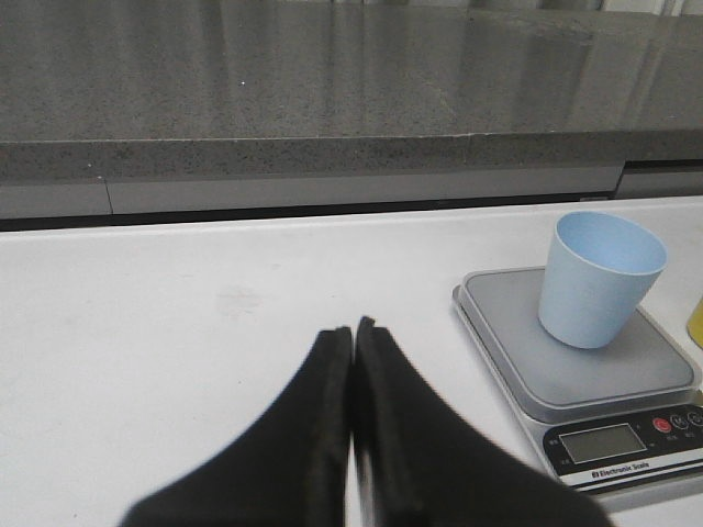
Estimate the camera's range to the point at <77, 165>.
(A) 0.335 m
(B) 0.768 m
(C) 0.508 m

(C)

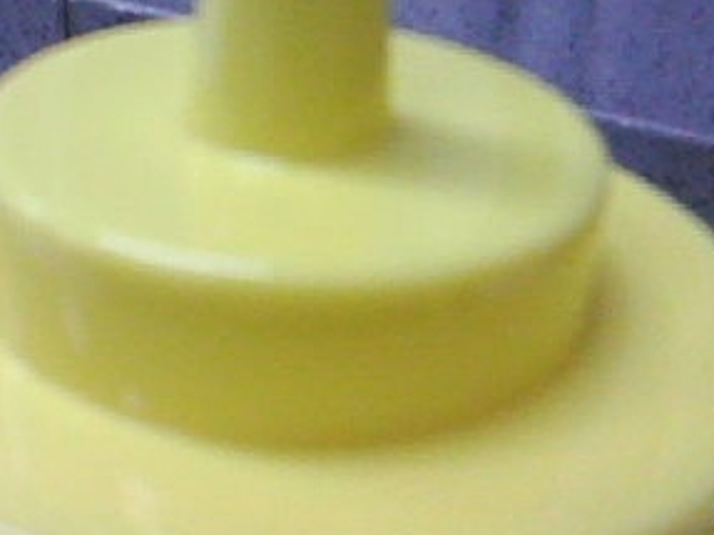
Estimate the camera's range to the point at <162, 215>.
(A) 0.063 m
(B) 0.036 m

(A)

